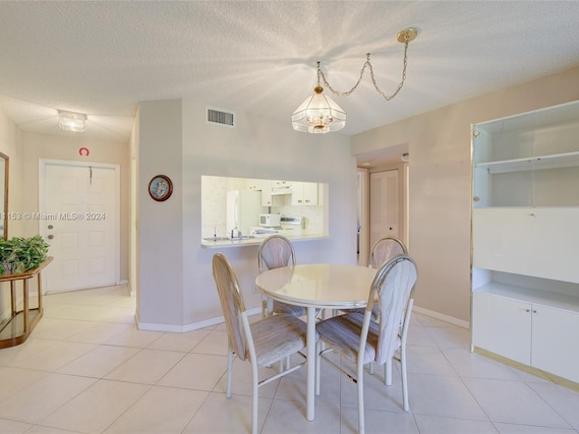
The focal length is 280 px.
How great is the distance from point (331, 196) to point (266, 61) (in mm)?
2320

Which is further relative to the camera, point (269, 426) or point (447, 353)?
point (447, 353)

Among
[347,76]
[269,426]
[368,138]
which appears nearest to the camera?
[269,426]

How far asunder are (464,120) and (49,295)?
6.11 metres

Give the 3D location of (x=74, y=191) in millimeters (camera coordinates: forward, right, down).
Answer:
(4546, -3367, -398)

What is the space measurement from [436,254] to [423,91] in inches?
71.3

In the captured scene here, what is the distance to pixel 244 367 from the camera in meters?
2.30

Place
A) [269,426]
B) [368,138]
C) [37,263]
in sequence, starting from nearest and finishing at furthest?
1. [269,426]
2. [37,263]
3. [368,138]

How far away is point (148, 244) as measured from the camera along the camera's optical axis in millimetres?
3073

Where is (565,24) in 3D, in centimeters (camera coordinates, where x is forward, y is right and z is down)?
(171, 176, -122)

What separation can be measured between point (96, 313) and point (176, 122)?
8.51 ft

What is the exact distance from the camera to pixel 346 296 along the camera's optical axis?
1739mm

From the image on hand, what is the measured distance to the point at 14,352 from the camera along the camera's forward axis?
2.64m

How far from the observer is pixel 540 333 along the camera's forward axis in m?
2.06

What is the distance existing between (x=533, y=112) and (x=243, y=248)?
3.02m

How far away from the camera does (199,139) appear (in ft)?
10.2

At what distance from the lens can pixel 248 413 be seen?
1.79m

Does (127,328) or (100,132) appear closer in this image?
(127,328)

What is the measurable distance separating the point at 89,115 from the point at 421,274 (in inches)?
179

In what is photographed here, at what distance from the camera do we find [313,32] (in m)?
1.82

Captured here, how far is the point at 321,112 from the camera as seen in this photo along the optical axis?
2.02 meters

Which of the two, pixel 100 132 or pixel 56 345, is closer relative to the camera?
pixel 56 345

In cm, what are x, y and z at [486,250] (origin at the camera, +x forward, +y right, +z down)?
(239, 174, 30)
